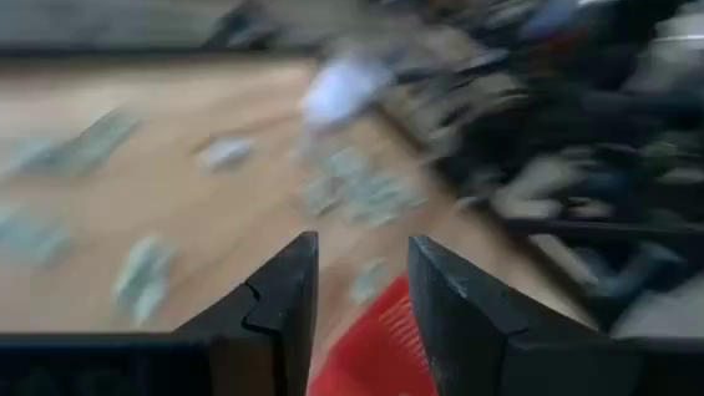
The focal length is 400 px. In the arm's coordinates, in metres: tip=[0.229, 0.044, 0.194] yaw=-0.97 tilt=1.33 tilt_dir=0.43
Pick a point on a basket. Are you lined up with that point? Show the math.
Basket: at (380, 344)
Where the gripper would land if it went straight down: below the image
Gap right in the image ~ 0.162 m
Gap up in the image ~ 0.122 m
Image right, in the arm's axes = (cos(yaw), sin(yaw)) = (cos(-0.97), sin(-0.97)) = (0.565, -0.825)
Image up, in the arm's axes = (-sin(yaw), cos(yaw)) = (0.825, 0.565)
Move = gap right * image right + gap up * image up = 0.162 * (0.565, -0.825) + 0.122 * (0.825, 0.565) = (0.192, -0.065) m
New position = tip + move = (0.229, 0.044) + (0.192, -0.065) = (0.421, -0.021) m
Distance to move = sqrt(0.192**2 + (-0.065)**2) = 0.203 m
Lined up (within 0.02 m)? 0.203 >= 0.02, so no
